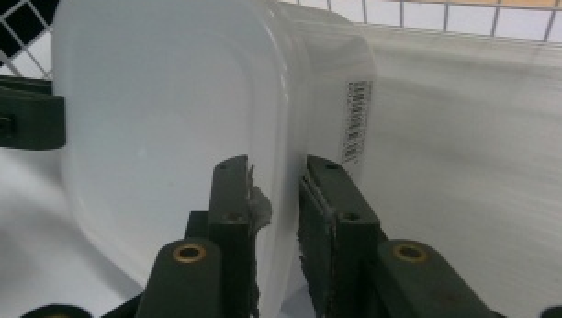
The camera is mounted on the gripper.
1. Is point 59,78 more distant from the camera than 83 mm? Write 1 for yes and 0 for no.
1
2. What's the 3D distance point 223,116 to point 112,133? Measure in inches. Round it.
3 in
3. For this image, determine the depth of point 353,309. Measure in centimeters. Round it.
8 cm
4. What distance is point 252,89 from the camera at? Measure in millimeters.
101 mm
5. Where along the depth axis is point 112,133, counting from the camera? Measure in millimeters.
161 mm
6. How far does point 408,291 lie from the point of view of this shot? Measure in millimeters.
62 mm
